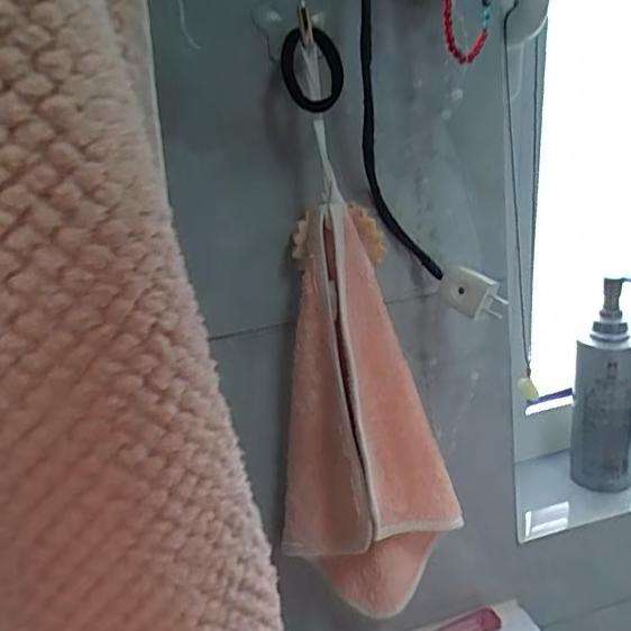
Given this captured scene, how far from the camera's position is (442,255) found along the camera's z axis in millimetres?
564

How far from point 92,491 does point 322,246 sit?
0.353 meters

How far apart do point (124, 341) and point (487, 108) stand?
0.457m

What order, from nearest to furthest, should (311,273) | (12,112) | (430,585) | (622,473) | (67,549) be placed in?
(12,112)
(67,549)
(311,273)
(430,585)
(622,473)

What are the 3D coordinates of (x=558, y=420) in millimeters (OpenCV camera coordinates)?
(291, 126, 774)

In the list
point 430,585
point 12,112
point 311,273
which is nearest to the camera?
point 12,112

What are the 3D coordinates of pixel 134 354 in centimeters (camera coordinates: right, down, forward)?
(-4.2, 0.9, 15.0)

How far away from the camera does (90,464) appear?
0.148m

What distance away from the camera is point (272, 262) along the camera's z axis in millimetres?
527

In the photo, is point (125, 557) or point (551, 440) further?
point (551, 440)

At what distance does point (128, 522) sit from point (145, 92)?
0.426 feet

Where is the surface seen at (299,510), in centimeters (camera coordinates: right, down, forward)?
(-1.4, 16.3, 54.2)

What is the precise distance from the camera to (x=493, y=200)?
0.561 m

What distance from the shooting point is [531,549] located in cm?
67.3

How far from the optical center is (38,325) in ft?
0.447

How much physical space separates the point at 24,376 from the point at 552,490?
2.554 ft

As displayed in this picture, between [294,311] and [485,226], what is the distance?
0.186 m

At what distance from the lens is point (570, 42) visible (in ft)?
2.082

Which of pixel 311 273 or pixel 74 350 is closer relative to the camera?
pixel 74 350

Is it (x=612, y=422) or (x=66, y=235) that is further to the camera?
(x=612, y=422)

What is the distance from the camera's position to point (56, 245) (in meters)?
0.135

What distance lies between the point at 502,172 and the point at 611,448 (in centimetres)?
34.4

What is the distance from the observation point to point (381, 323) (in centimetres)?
49.5
